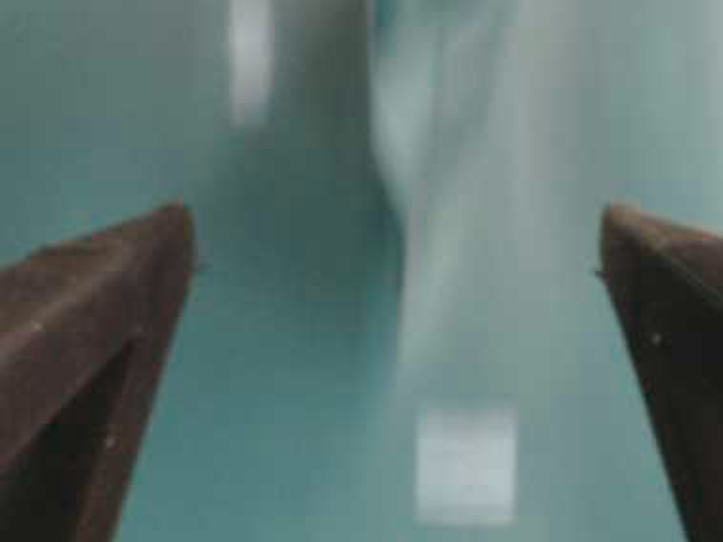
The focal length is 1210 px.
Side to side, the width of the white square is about 0.019 metres.
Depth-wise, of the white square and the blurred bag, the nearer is the white square.
